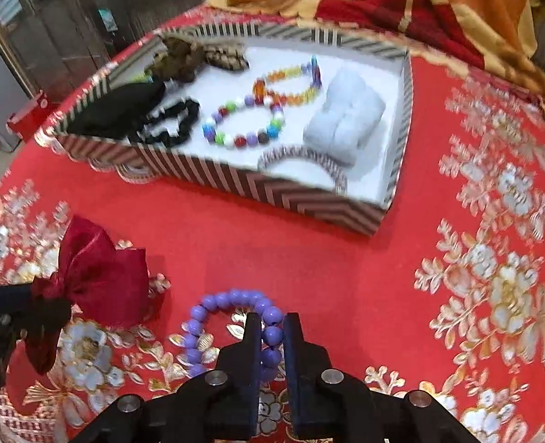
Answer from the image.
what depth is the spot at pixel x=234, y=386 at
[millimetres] 72 millimetres
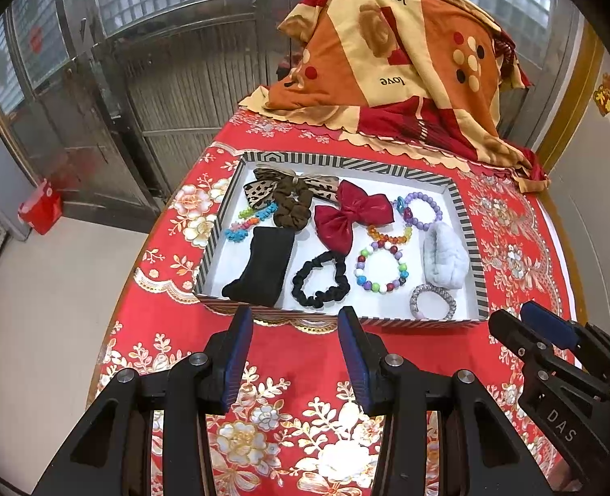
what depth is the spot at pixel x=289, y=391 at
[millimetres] 217 millimetres
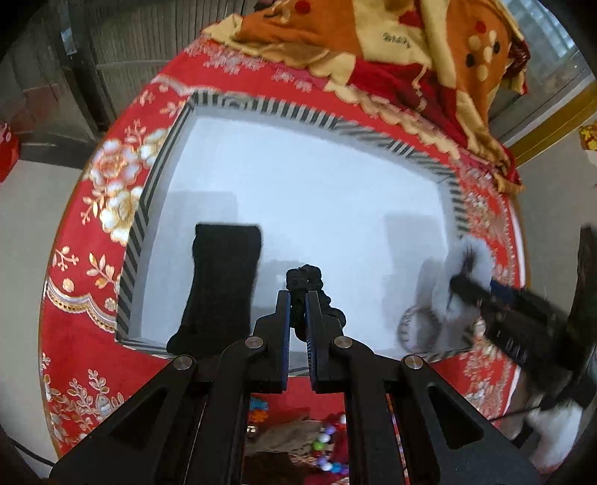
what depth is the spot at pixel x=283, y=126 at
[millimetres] 219 millimetres
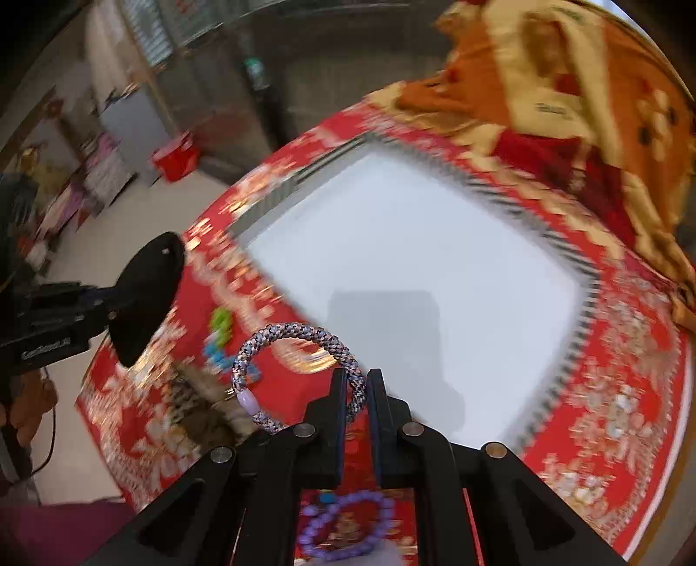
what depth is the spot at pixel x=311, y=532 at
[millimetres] 148 millimetres
